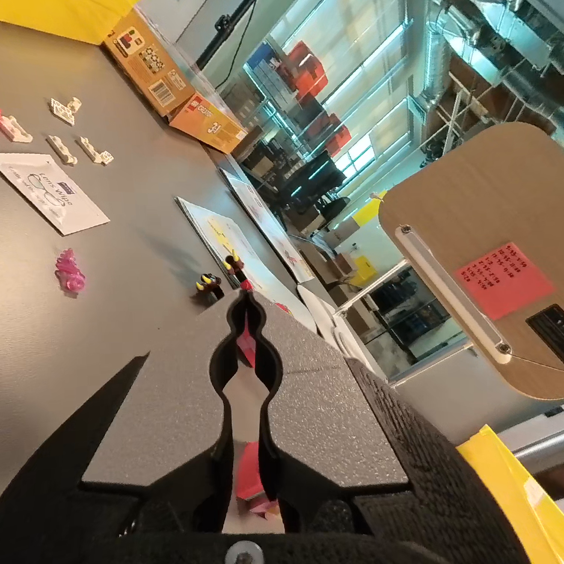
From the camera, how far is the white wipe packet seen at (46, 192)?
=> roughly 19.9 cm
Let me know the depth of the point at (481, 336).
=> roughly 43.4 cm
How far into the scene is the point at (18, 158), counting from the camera?
=> roughly 19.9 cm
Range to the point at (204, 397)?
=> roughly 7.9 cm
I want to know how far the point at (445, 218) is from the camera.
=> roughly 51.1 cm
Taking depth into account, what's the distance between the white wipe packet seen at (46, 192) and the point at (142, 489)?
=> roughly 20.4 cm
